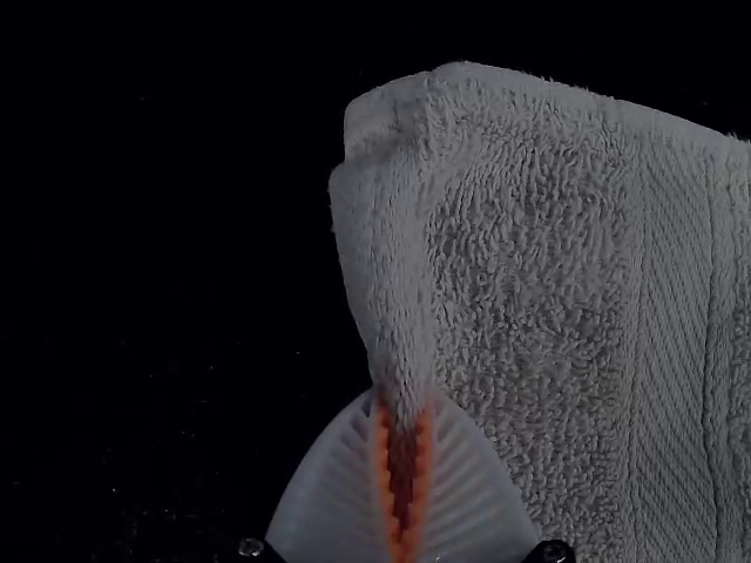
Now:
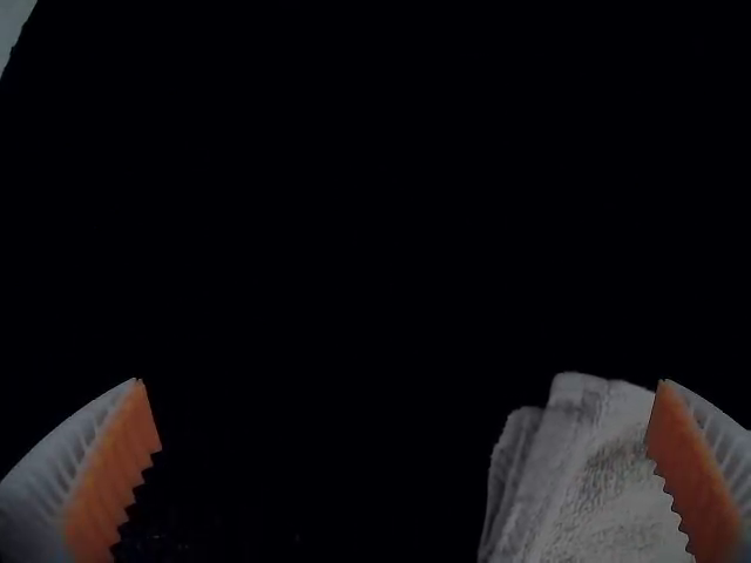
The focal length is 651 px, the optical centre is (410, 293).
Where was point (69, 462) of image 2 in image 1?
on the gripper
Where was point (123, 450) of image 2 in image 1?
on the gripper
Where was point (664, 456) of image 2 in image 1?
on the gripper
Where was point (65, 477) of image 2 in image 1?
on the gripper
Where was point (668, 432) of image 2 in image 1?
on the gripper
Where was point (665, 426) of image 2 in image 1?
on the gripper
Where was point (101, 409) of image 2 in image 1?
on the gripper
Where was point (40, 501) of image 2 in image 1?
on the gripper
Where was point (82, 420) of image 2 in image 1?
on the gripper
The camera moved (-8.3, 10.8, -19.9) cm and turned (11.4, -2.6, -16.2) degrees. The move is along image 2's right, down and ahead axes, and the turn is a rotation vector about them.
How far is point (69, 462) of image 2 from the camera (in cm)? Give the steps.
Same point in image 1: it moves with the camera, so can't triangulate
Depth ≈ 9.3 cm
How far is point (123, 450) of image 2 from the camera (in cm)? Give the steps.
Same point in image 1: it moves with the camera, so can't triangulate
Depth ≈ 10.7 cm
